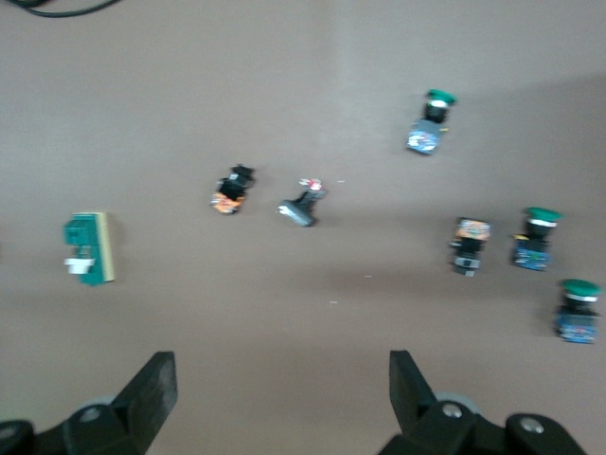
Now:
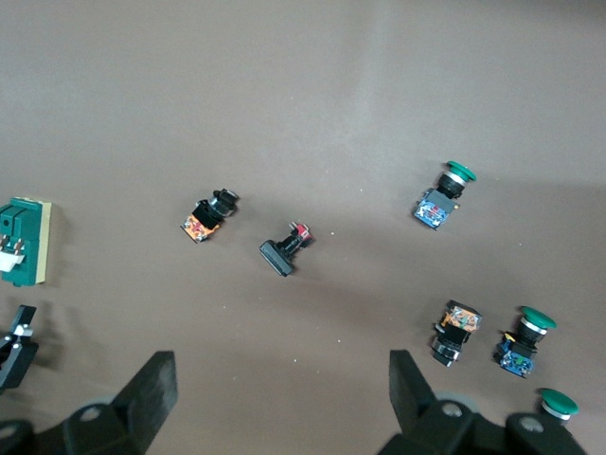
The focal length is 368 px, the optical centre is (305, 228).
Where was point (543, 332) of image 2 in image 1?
[554, 225]
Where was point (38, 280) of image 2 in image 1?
[108, 278]
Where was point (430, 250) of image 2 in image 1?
[431, 175]
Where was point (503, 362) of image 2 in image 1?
[521, 261]
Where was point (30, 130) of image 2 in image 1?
[75, 155]
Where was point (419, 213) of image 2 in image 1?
[413, 144]
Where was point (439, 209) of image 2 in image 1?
[430, 135]
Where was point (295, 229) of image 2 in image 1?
[309, 185]
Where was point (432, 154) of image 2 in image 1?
[413, 88]
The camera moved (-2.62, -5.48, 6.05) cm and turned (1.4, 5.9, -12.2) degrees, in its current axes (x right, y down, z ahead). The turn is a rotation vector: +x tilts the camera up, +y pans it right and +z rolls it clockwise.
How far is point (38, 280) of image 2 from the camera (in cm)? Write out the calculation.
Same point in image 1: (108, 278)
Lens distortion: small
Corrected for the turn = (108, 278) rotated by (-1.4, -5.9, 12.2) degrees = (48, 241)
Parallax in y = 241 - 280 = -39 px
Pixels from centre = 241 - 228 = 13 px
Depth = (focal length * move down - pixels from centre * move ahead) / parallax = (368 * (-5.48) - 13 * 6.05) / (-39) = (-2016.64 - 78.65) / (-39) = -2095.29 / (-39) = 53.7 cm
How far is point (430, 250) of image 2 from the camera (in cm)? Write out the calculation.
Same point in image 1: (431, 175)
Lens distortion: small
Corrected for the turn = (431, 175) rotated by (-1.4, -5.9, 12.2) degrees = (397, 208)
Parallax in y = 208 - 250 = -42 px
Pixels from centre = 208 - 228 = -20 px
Depth = (focal length * move down - pixels from centre * move ahead) / parallax = (368 * (-5.48) - (-20) * 6.05) / (-42) = (-2016.64 - (-121)) / (-42) = -1895.64 / (-42) = 45.1 cm
